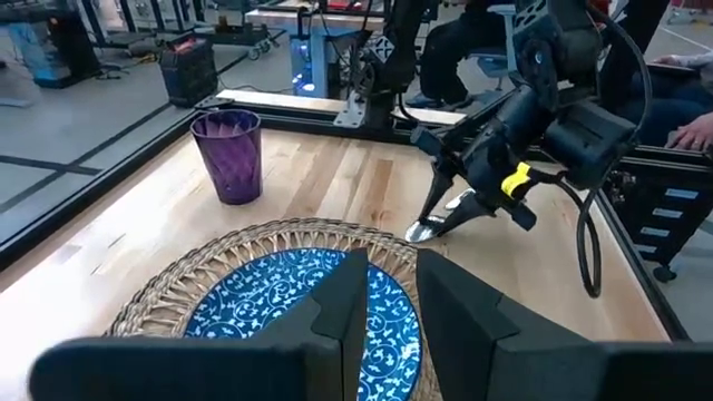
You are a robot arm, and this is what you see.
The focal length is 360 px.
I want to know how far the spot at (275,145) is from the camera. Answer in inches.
roughly 27.0in
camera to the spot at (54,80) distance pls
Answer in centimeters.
roughly 319.4cm
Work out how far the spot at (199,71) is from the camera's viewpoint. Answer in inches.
roughly 118.3in
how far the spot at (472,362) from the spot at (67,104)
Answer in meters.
roughly 3.877m
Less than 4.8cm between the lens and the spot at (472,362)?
nope
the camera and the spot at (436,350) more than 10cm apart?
nope
